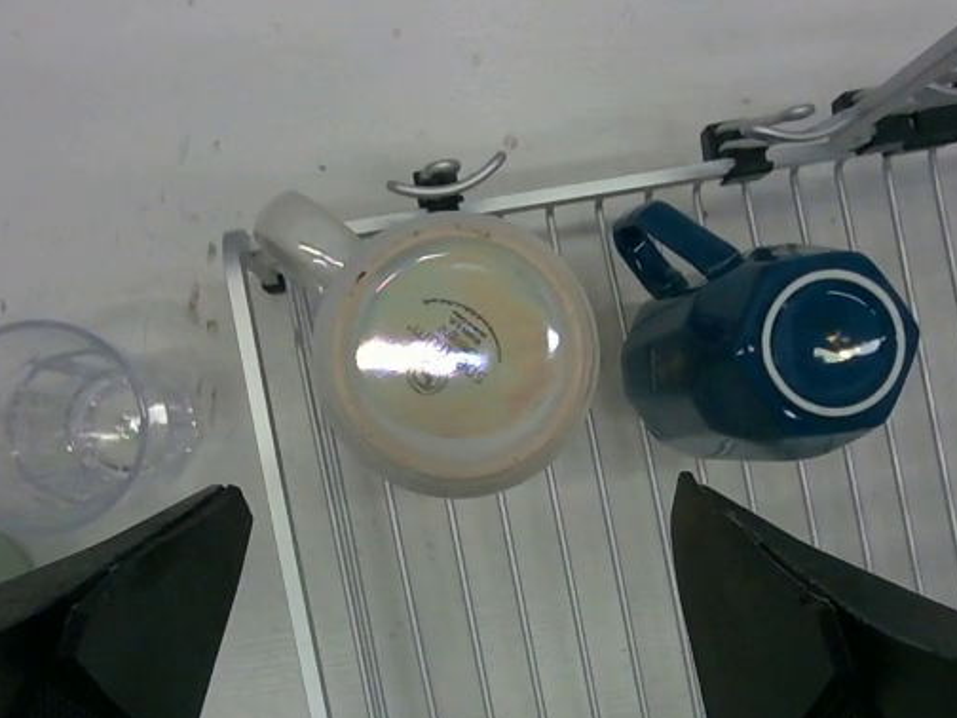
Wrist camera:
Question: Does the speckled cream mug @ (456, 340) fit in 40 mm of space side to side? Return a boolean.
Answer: false

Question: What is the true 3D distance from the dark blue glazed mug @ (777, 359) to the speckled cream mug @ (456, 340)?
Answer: 101 mm

